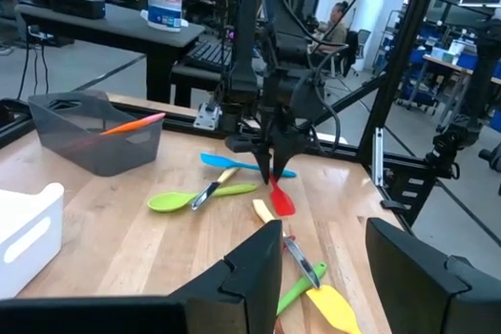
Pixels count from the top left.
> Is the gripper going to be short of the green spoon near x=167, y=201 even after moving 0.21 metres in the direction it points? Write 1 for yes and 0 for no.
1
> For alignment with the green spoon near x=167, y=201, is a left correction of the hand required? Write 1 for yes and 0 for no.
1
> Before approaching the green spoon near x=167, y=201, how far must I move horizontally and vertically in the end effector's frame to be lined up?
0.207 metres left and 0.147 metres down
